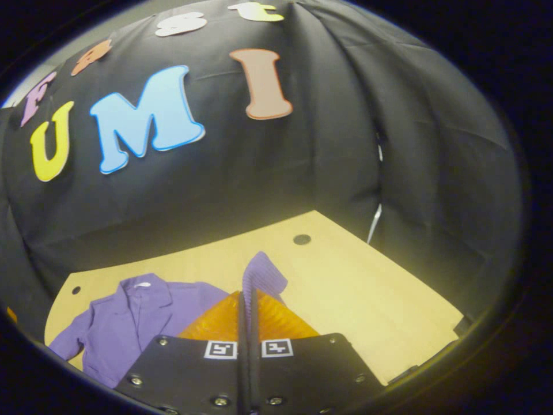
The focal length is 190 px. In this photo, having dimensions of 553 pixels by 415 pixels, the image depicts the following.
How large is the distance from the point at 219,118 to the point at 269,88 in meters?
0.191

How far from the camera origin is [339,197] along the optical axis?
25.52 inches

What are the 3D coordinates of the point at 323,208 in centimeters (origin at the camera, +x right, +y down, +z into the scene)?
(17.5, 0.3, 67.2)

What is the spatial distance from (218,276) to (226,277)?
0.025 metres

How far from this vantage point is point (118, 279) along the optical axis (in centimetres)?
39.2

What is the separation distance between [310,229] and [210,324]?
0.500 m

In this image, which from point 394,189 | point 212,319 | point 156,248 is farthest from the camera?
point 394,189

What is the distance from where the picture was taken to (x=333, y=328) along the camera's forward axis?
244 millimetres

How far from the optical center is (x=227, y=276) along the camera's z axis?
41.0 cm

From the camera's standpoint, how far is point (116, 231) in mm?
430

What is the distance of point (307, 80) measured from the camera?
18.79 inches

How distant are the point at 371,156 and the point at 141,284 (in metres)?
0.882

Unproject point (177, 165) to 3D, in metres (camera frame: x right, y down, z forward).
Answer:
(-0.266, -0.135, 0.439)

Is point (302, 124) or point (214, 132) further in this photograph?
point (302, 124)

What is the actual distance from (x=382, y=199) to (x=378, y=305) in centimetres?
49.4

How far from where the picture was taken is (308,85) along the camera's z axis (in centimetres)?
48.5

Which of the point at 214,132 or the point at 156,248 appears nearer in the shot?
the point at 214,132

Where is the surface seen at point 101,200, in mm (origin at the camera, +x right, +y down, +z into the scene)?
(-544, -30, 384)

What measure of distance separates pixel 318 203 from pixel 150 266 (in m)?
0.632

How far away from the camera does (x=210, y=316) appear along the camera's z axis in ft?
0.290

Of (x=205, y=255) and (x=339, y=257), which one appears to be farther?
(x=205, y=255)

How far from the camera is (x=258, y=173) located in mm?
547

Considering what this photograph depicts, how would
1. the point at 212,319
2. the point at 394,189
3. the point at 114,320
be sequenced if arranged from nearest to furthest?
the point at 212,319
the point at 114,320
the point at 394,189
